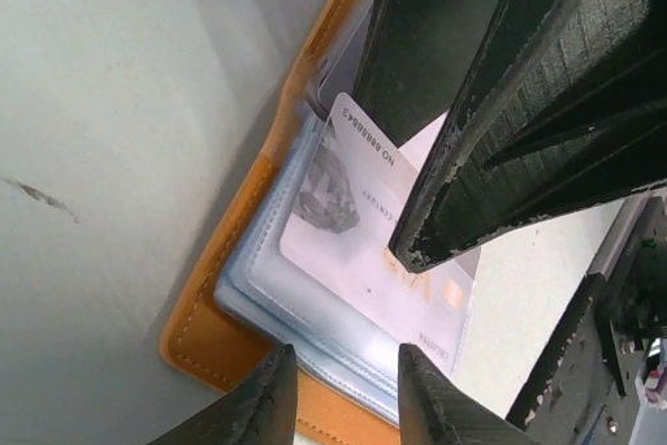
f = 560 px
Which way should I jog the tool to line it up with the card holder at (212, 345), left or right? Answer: left
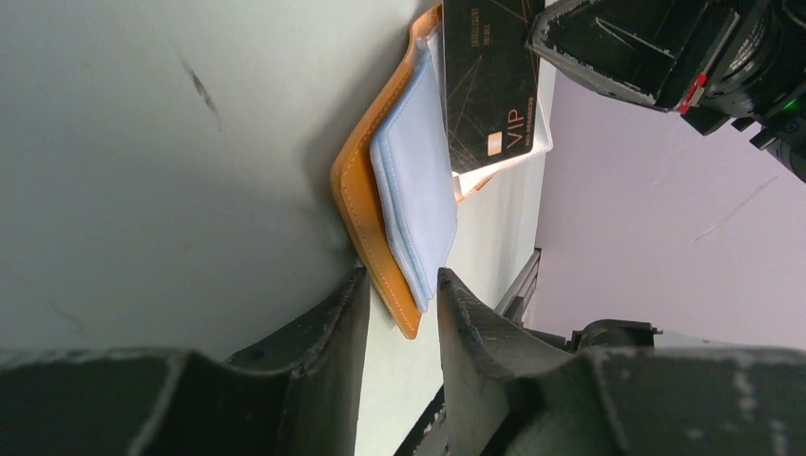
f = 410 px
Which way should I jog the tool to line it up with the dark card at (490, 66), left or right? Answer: right
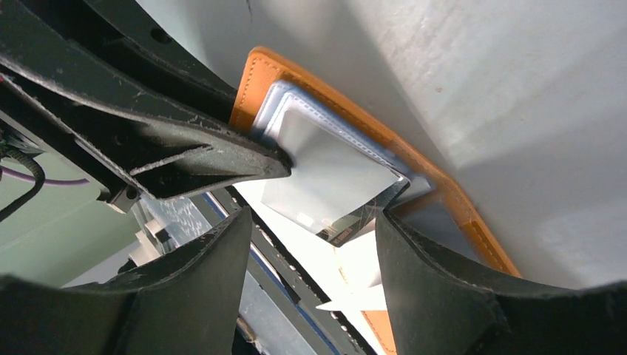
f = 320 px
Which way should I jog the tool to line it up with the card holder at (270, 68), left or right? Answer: left
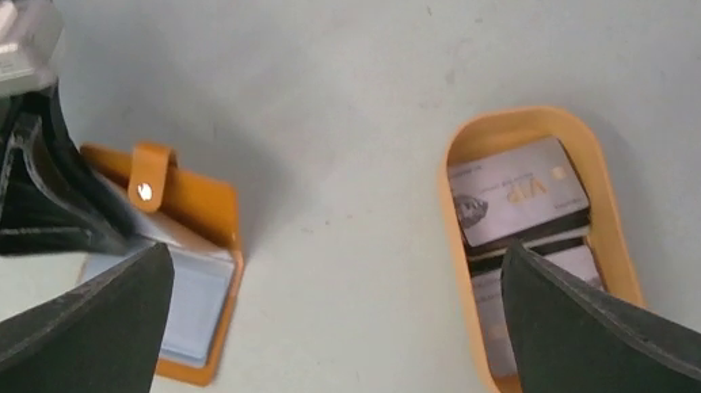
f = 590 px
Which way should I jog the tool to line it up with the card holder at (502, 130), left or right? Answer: right
